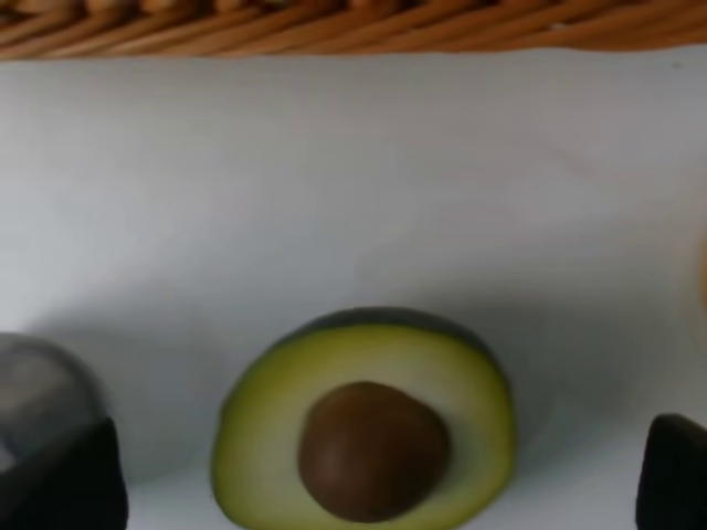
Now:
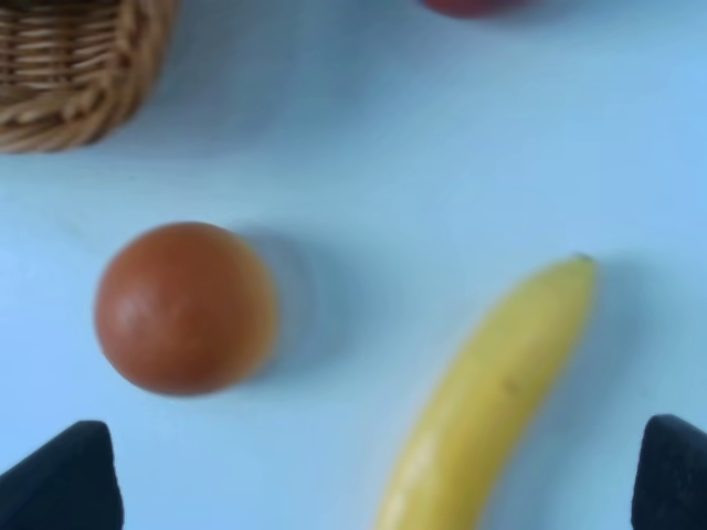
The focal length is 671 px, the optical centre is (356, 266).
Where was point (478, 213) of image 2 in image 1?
out of view
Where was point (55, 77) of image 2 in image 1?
out of view
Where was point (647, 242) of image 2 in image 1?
out of view
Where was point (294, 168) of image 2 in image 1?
out of view
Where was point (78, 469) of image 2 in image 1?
on the gripper
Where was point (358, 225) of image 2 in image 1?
out of view
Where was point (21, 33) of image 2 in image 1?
out of view
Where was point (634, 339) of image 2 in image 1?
out of view
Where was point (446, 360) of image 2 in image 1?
out of view
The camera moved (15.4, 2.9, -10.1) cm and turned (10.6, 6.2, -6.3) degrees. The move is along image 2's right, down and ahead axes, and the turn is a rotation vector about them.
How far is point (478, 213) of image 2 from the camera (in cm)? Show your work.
Same point in image 1: out of view, so can't triangulate
Estimated depth: about 28.2 cm
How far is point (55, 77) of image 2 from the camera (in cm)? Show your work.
Same point in image 1: out of view, so can't triangulate
Estimated depth: about 27.9 cm
